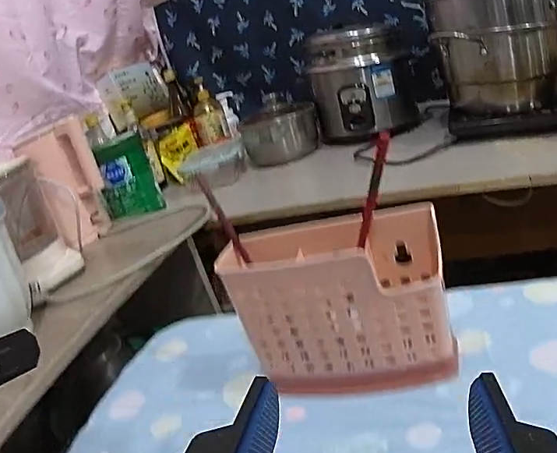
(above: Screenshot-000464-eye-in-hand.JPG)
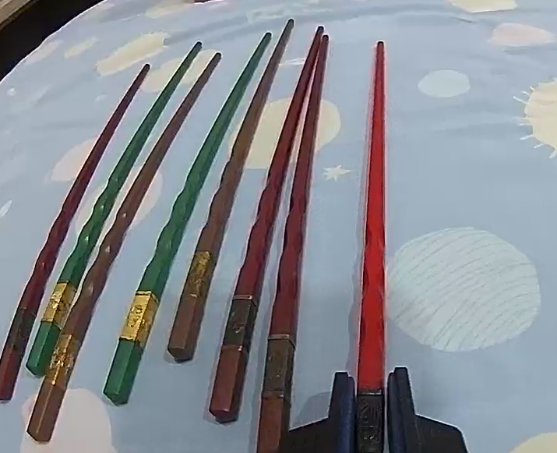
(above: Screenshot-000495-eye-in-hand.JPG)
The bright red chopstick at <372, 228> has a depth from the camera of 16.1 centimetres.
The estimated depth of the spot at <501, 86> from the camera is 20.6 centimetres.
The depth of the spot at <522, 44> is 22.9 centimetres.
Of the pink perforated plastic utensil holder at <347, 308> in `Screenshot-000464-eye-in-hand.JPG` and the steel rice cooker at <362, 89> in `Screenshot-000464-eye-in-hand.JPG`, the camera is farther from the steel rice cooker.
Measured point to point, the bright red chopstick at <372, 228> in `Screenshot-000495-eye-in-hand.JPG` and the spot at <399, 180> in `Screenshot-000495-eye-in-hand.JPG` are 2.9 centimetres apart.
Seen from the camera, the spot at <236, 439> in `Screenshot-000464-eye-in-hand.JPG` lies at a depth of 9.1 centimetres.
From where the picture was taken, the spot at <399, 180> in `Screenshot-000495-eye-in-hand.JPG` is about 17.8 centimetres away.
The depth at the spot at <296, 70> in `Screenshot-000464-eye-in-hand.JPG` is 136.4 centimetres.
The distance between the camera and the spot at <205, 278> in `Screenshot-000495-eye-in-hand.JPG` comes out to 16.7 centimetres.
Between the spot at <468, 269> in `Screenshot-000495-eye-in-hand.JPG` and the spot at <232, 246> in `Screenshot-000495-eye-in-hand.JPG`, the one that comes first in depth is the spot at <468, 269> in `Screenshot-000495-eye-in-hand.JPG`.
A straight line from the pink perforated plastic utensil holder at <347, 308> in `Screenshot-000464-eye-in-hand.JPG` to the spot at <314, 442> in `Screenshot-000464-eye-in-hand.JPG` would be 12.0 centimetres long.
